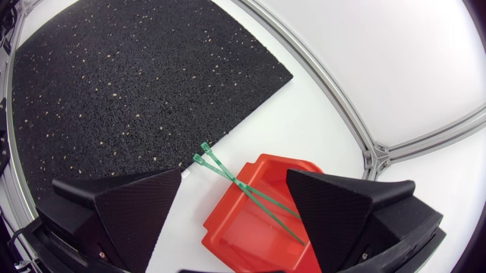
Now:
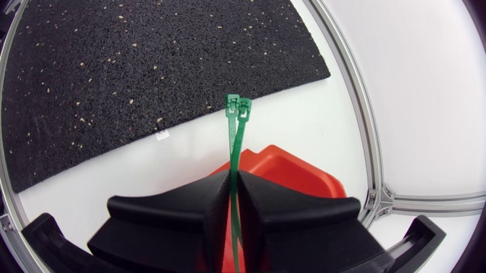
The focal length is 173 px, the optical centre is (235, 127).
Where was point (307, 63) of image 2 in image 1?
[270, 75]
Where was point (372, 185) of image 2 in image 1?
[364, 147]
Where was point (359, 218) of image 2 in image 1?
[364, 179]
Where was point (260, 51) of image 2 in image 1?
[231, 84]
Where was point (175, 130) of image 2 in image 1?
[192, 167]
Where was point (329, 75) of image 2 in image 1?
[292, 76]
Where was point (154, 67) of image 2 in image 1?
[160, 128]
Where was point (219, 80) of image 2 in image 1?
[210, 120]
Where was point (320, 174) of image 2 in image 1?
[296, 162]
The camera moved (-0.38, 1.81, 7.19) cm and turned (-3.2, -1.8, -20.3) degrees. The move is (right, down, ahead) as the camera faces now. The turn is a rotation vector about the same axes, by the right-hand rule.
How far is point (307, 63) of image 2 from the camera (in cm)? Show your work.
Match in image 1: (270, 75)
Lens distortion: too large to triangulate
Depth by eye ≈ 26.8 cm
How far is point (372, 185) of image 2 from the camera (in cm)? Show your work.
Match in image 1: (364, 147)
Lens distortion: too large to triangulate
Depth by eye ≈ 34.1 cm
